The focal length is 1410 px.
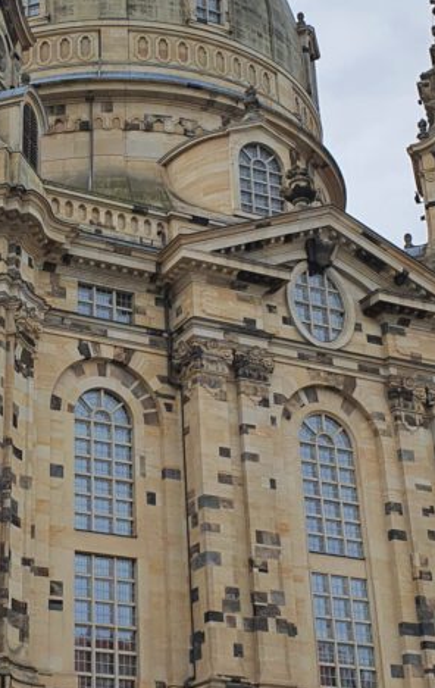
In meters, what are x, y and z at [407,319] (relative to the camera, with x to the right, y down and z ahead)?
(5.90, -0.78, 44.64)

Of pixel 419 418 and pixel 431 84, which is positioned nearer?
pixel 419 418

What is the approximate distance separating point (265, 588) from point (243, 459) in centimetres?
355

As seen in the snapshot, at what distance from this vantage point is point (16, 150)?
3941 centimetres

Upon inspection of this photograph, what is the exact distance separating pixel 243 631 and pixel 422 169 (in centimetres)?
2416

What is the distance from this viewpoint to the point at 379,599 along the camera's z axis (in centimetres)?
4091

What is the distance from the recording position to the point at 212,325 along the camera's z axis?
4042 cm

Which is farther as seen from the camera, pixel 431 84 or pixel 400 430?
pixel 431 84

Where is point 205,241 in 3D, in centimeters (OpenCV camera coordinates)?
(-36, -294, 4076)

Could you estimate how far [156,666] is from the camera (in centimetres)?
3751

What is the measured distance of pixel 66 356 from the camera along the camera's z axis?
128ft

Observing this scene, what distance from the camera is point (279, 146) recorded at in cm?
4848

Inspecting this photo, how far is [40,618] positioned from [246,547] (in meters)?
5.96

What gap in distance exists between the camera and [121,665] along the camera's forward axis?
37.2 meters

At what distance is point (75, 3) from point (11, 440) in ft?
73.2

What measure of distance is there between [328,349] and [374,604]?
7.48 metres

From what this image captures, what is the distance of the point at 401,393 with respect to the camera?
43357 millimetres

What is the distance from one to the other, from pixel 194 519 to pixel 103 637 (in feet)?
13.0

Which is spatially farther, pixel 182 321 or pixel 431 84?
pixel 431 84

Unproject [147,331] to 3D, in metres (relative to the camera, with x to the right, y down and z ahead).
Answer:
(-2.01, -0.36, 40.89)

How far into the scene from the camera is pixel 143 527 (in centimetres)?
3876
